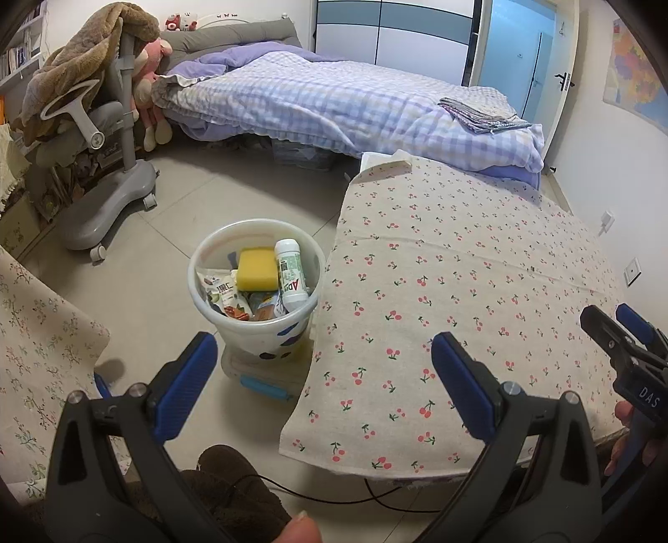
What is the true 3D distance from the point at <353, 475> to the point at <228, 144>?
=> 144.6 centimetres
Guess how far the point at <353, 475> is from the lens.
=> 16.4 centimetres
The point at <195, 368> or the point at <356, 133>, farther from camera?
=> the point at <356, 133>
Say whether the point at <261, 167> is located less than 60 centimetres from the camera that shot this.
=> no
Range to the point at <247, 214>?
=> 87.1 centimetres
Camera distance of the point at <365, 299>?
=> 29.5 centimetres
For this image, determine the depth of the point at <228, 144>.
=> 122.1 centimetres
